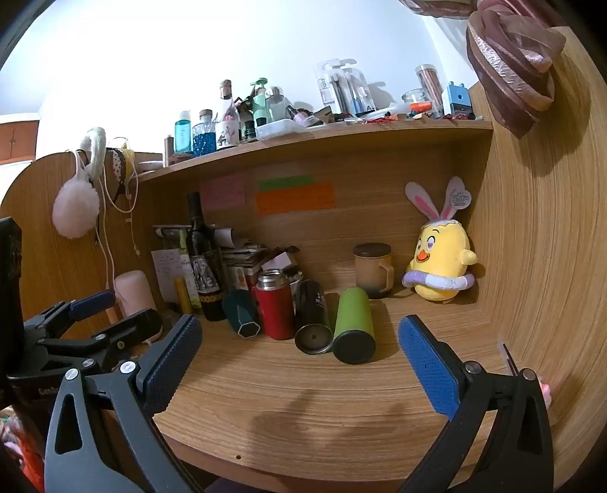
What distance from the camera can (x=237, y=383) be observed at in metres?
0.31

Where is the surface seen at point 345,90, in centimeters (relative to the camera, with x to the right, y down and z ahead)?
(10.9, -37.9, 45.0)

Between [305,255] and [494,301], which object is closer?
[494,301]

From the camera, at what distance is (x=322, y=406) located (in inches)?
10.05

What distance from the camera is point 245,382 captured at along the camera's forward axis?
0.31m

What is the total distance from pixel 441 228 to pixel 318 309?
30.4 cm

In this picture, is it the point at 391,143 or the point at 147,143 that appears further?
the point at 147,143

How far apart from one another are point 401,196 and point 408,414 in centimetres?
48.0

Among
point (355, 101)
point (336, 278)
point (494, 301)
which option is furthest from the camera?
point (336, 278)

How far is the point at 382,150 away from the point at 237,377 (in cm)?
56.7

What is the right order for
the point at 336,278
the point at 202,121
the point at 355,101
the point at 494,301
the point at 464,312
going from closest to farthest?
the point at 494,301 → the point at 464,312 → the point at 202,121 → the point at 355,101 → the point at 336,278

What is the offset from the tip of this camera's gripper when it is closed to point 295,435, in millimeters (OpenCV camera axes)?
(-5, 179, 84)

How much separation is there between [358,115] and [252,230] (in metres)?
0.41

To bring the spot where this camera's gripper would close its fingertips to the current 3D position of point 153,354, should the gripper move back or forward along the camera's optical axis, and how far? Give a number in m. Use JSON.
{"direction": "back", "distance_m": 0.057}

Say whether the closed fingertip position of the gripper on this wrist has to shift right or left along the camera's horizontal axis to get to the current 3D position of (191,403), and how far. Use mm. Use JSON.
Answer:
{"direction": "left", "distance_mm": 159}

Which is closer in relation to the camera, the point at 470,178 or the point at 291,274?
the point at 470,178

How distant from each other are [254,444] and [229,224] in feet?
1.86

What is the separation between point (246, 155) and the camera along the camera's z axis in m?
0.40

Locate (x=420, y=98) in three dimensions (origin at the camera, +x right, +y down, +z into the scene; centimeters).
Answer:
(24.9, -31.5, 35.6)

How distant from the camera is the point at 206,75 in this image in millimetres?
544

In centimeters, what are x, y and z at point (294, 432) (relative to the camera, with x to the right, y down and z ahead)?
(-0.6, 21.4, 21.6)

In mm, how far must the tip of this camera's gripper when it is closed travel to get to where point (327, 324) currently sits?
258

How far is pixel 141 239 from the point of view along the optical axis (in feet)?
1.64

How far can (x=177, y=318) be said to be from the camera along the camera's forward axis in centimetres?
52.8

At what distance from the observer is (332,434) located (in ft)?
0.68

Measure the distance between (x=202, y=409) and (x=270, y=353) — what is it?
16.1 centimetres

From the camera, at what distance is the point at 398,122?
11.74 inches
